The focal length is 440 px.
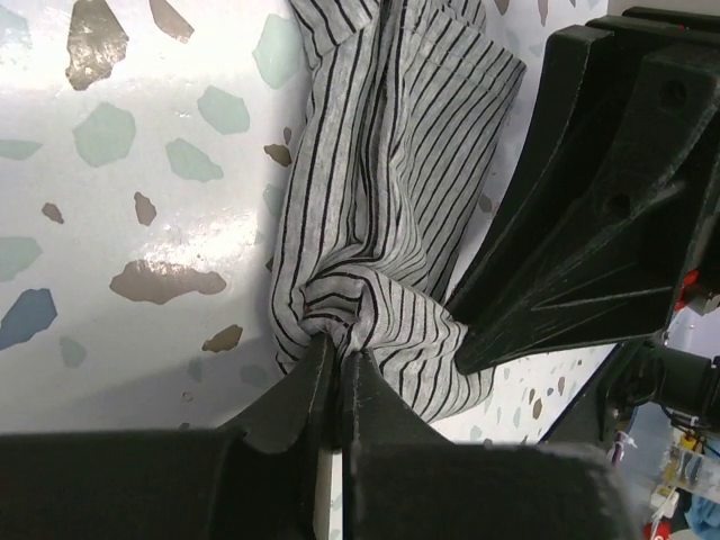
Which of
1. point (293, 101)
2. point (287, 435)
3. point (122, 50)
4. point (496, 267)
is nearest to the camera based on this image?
point (287, 435)

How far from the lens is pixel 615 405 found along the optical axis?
444mm

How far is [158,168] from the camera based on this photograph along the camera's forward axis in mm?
114

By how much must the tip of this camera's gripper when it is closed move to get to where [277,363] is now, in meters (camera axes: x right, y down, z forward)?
(-0.023, 0.007, 0.006)

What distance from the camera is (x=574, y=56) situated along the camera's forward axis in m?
0.143

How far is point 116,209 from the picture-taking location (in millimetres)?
109

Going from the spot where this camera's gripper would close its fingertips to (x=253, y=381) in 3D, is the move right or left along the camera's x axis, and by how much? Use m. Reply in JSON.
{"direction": "left", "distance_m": 0.030}

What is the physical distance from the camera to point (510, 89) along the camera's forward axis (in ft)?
0.614

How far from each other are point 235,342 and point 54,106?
0.079 metres

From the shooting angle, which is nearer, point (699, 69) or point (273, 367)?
point (699, 69)

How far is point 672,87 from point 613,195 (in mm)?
32

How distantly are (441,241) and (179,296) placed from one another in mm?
105

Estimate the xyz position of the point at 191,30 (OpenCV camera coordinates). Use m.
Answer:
(-0.046, -0.063, 0.113)

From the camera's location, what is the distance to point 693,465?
70.3cm

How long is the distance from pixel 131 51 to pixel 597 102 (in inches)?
5.70

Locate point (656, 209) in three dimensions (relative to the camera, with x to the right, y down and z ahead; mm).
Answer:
(94, -21, 141)

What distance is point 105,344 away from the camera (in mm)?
114

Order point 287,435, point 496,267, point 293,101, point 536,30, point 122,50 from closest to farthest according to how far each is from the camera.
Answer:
1. point 287,435
2. point 122,50
3. point 293,101
4. point 496,267
5. point 536,30

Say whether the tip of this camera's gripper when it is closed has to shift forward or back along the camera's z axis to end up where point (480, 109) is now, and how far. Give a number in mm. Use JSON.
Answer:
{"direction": "forward", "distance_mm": 32}

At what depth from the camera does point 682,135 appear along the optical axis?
11.4cm

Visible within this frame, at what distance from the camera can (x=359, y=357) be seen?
0.121 m

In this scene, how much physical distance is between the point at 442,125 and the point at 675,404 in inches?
16.91

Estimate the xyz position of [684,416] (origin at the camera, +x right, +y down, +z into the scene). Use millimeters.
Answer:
(333, 150, 456)

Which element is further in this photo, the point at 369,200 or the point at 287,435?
the point at 369,200

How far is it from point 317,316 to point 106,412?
2.50 inches

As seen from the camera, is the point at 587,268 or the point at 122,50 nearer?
the point at 122,50

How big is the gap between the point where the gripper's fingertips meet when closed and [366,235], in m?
0.038
